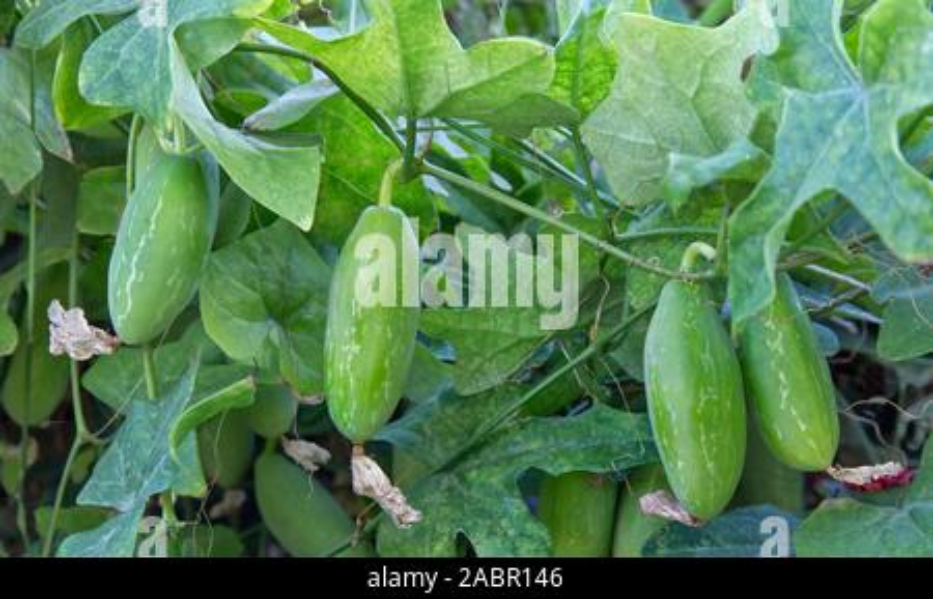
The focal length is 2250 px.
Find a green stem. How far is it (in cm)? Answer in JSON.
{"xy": [75, 409], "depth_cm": 57.3}
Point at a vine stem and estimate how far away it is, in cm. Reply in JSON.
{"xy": [30, 314], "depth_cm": 57.9}
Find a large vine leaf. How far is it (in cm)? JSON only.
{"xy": [498, 475], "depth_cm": 53.3}
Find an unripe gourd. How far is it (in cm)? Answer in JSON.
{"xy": [695, 398], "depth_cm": 46.3}
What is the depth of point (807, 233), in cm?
46.6
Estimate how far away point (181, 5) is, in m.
0.48
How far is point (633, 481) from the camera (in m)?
0.54
